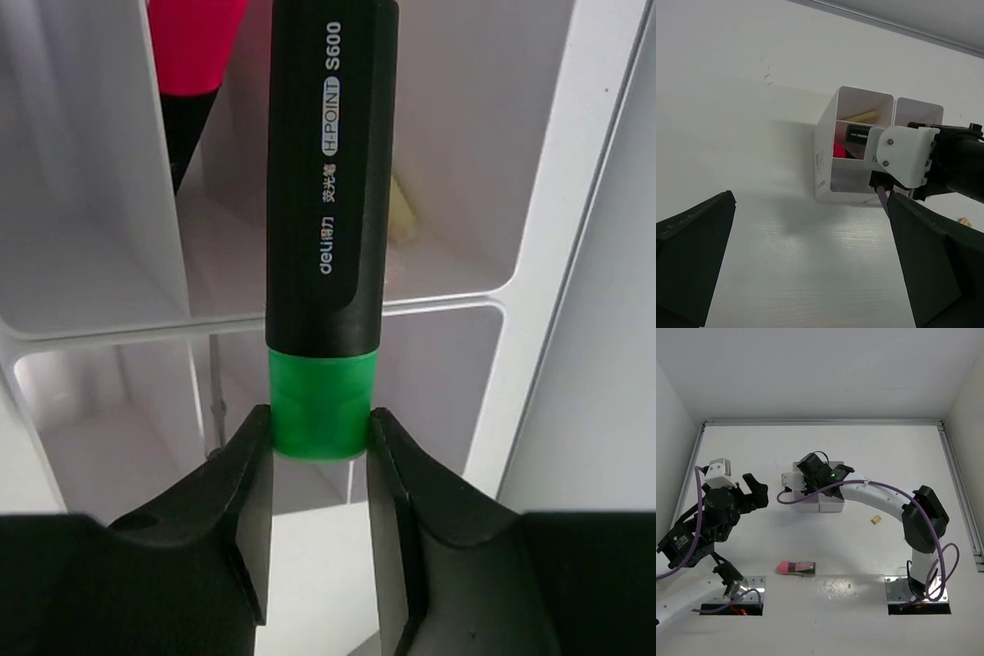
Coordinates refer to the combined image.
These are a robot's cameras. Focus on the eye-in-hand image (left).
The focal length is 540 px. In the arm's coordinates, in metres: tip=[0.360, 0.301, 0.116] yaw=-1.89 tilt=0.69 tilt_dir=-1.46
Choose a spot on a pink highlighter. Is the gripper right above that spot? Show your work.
Pink highlighter: pixel (195, 41)
Spot straight below the gripper: (141, 251)
Error right in the picture ~ 0.003 m
Error up in the picture ~ 0.086 m
Picture right, in the arm's axes = (cos(yaw), sin(yaw)) = (cos(-1.89), sin(-1.89)) = (-0.314, -0.949)
Picture up, in the arm's axes = (-sin(yaw), cos(yaw)) = (0.949, -0.314)
Move = error right * picture right + error up * picture up = 0.003 * (-0.314, -0.949) + 0.086 * (0.949, -0.314) = (0.081, -0.030) m
New position = tip + move = (0.360, 0.301) + (0.081, -0.030) = (0.441, 0.271) m
Length of the move = sqrt(0.081**2 + (-0.030)**2) = 0.086 m
Lined up (within 0.02 m)? 0.086 >= 0.02, so no
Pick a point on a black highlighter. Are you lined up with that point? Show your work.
Black highlighter: pixel (328, 179)
Spot straight below the gripper: (141, 251)
Error right in the picture ~ -0.002 m
Error up in the picture ~ 0.066 m
Picture right, in the arm's axes = (cos(yaw), sin(yaw)) = (cos(-1.89), sin(-1.89)) = (-0.314, -0.949)
Picture up, in the arm's axes = (-sin(yaw), cos(yaw)) = (0.949, -0.314)
Move = error right * picture right + error up * picture up = -0.002 * (-0.314, -0.949) + 0.066 * (0.949, -0.314) = (0.063, -0.019) m
New position = tip + move = (0.360, 0.301) + (0.063, -0.019) = (0.423, 0.282) m
Length of the move = sqrt(0.063**2 + (-0.019)**2) = 0.066 m
Lined up (within 0.02 m)? 0.066 >= 0.02, so no
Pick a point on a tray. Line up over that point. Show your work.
Tray: pixel (547, 204)
Spot straight below the gripper: (141, 251)
Error right in the picture ~ 0.322 m
Error up in the picture ~ -0.050 m (measured in the arm's xy plane; from this camera angle, the point appears above the landing spot)
Picture right, in the arm's axes = (cos(yaw), sin(yaw)) = (cos(-1.89), sin(-1.89)) = (-0.314, -0.949)
Picture up, in the arm's axes = (-sin(yaw), cos(yaw)) = (0.949, -0.314)
Move = error right * picture right + error up * picture up = 0.322 * (-0.314, -0.949) + (-0.050) * (0.949, -0.314) = (-0.149, -0.290) m
New position = tip + move = (0.360, 0.301) + (-0.149, -0.290) = (0.211, 0.011) m
Length of the move = sqrt((-0.149)**2 + (-0.290)**2) = 0.326 m
Lined up before moving (within 0.02 m)? 0.326 >= 0.02, so no
